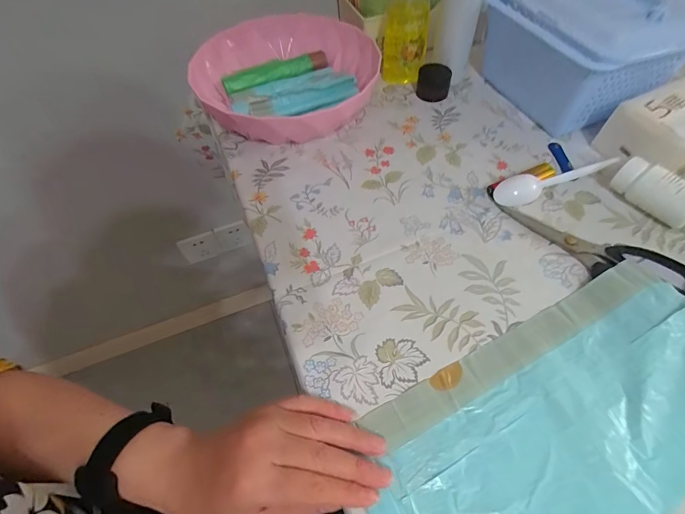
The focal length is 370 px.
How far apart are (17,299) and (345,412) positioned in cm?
90.1

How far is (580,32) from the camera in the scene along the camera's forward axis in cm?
39.1

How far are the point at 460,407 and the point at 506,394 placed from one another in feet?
0.125

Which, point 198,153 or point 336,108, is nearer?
point 336,108

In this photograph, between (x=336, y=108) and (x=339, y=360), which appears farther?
(x=336, y=108)

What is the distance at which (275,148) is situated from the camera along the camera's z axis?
1.549 ft

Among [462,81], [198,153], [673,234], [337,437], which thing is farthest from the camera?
[198,153]

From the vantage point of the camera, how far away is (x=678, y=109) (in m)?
0.375

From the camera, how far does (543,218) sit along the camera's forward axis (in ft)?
1.270

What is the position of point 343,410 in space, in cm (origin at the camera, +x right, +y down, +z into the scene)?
(0.0, 11.7, 28.6)

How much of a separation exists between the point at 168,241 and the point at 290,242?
57.5cm

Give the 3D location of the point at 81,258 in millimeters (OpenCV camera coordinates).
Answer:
(-566, 2, 825)

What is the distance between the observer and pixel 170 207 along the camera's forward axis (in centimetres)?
79.0

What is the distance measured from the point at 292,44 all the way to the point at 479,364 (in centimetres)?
52.9

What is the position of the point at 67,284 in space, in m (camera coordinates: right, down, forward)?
(-0.614, 0.061, 0.853)

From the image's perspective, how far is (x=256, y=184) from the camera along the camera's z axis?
1.427 ft

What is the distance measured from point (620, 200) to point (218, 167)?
651mm

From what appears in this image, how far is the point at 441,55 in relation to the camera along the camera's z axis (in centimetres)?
51.0

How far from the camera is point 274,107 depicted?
0.460 m

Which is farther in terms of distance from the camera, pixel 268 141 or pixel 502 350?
pixel 268 141

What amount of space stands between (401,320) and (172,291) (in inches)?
31.95

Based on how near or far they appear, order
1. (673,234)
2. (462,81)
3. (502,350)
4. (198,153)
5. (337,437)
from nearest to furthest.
1. (337,437)
2. (502,350)
3. (673,234)
4. (462,81)
5. (198,153)

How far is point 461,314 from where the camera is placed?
33.1cm
